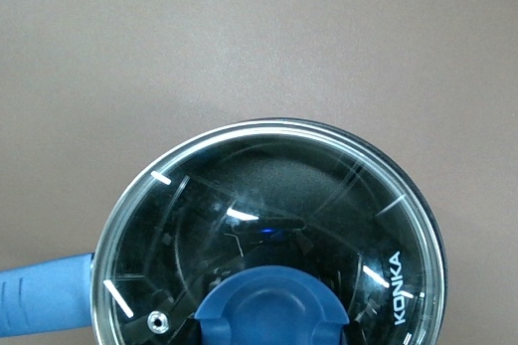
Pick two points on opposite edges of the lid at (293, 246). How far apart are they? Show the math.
Physical span ≈ 16.5 cm
Opposite edges: (99, 245), (442, 248)
Apparent span = √((442 − 99)² + (248 − 245)²) = 343 px
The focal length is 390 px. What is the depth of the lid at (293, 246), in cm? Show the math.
Depth = focal length × physical span / apparent span = 390 × 16.5 / 343 = 18.8 cm
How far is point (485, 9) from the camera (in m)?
0.26
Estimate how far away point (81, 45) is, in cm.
25.6
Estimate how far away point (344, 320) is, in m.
0.15
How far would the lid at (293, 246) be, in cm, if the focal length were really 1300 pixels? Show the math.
Depth = focal length × physical span / apparent span = 1300 × 16.5 / 343 = 62.5 cm
